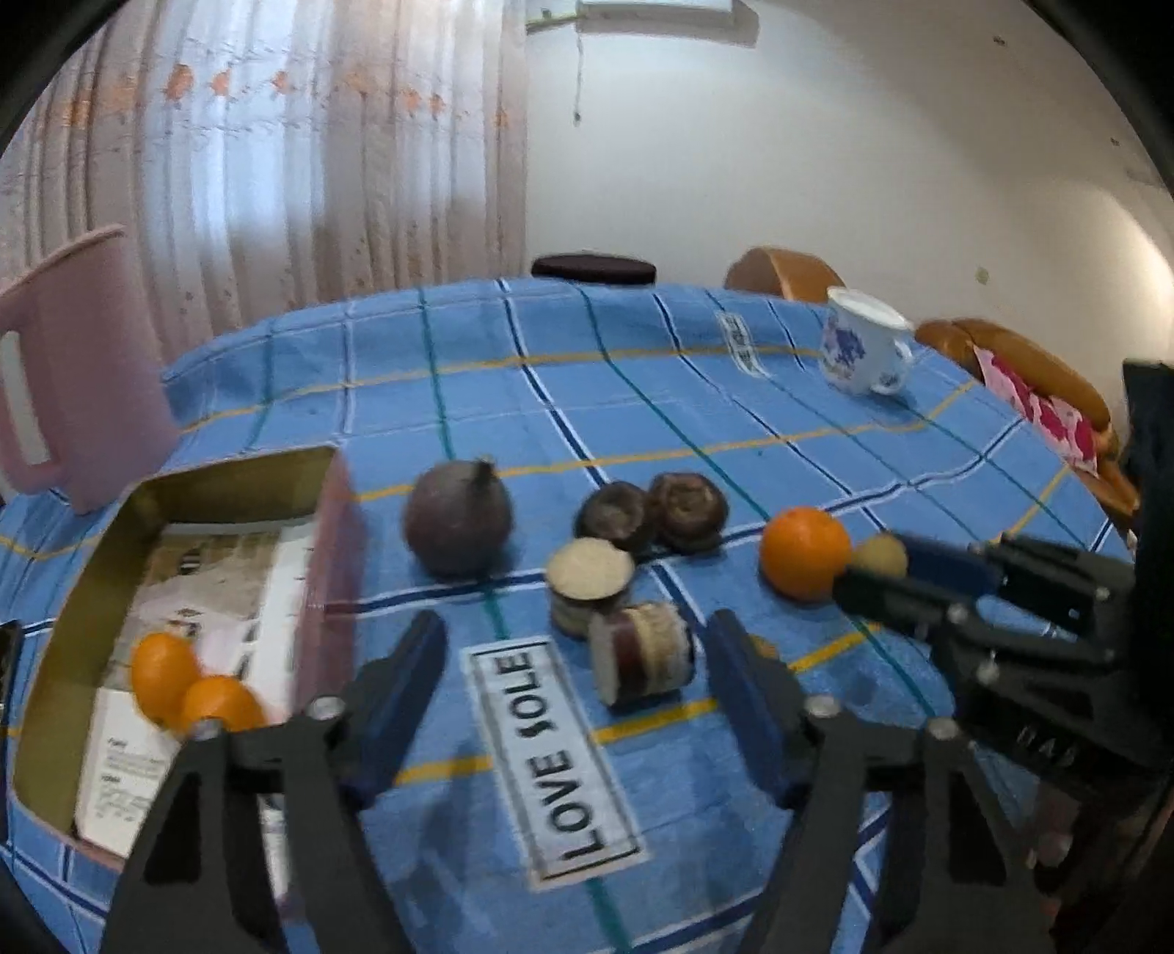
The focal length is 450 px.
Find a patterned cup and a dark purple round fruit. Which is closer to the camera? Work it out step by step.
Patterned cup: pixel (863, 346), depth ~ 37.2 cm
Dark purple round fruit: pixel (459, 518), depth ~ 17.5 cm
Compare the depths: 17.5 < 37.2
Closer to the camera: dark purple round fruit
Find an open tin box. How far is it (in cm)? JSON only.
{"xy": [221, 478], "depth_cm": 18.4}
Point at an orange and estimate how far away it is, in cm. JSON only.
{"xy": [806, 544], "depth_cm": 17.9}
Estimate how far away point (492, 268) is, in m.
2.013
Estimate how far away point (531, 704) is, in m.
0.149
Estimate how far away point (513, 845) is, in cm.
10.8
